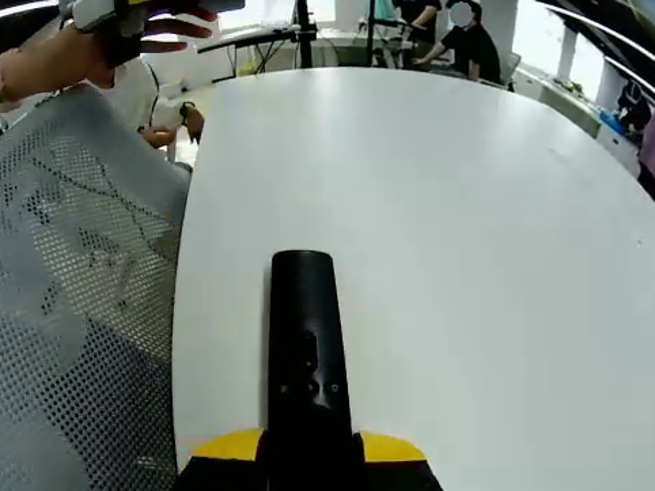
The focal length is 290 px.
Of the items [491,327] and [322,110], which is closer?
[491,327]

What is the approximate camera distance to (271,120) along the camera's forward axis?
0.363m

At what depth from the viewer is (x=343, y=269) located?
0.184 metres

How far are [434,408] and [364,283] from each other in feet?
0.283

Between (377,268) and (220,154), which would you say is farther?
(220,154)

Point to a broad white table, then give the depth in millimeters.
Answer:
[481,257], 195 millimeters

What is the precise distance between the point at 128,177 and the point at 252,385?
0.196 m

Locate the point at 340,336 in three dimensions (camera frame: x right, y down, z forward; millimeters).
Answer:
(7, 44, 133)

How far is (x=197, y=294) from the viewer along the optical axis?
0.170 metres

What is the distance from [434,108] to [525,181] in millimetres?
216

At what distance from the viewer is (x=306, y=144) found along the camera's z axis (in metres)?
0.306

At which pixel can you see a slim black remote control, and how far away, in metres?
[307,378], 0.111 metres

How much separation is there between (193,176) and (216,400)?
22.8cm

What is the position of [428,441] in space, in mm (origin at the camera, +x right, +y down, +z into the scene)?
(53, 94, 111)

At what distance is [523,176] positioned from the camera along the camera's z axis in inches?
11.55

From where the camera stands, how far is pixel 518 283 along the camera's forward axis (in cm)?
18.0

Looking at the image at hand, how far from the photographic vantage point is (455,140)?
0.336m

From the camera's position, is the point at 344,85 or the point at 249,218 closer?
the point at 249,218

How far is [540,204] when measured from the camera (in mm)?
254
